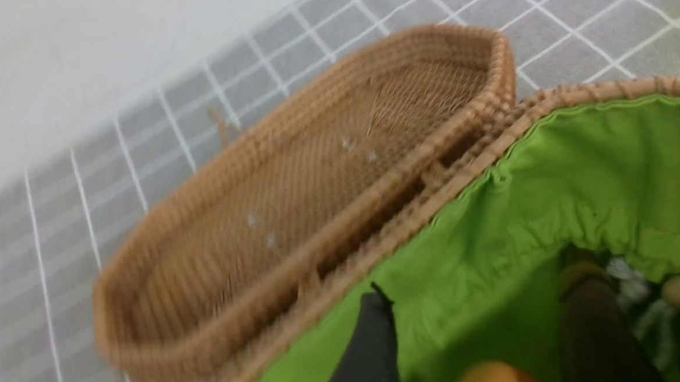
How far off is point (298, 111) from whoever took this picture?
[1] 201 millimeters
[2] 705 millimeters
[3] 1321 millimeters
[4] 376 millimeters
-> 4
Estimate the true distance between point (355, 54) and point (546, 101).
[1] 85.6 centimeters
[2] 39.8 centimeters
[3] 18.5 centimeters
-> 3
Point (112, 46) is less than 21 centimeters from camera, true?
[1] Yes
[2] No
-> 2
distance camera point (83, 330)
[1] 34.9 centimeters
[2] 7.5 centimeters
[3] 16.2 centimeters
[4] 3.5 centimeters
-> 1
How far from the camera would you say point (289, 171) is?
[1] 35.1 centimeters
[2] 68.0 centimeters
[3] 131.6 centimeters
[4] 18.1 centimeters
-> 1
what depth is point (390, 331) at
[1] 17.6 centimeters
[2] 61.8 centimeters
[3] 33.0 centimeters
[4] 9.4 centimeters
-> 4
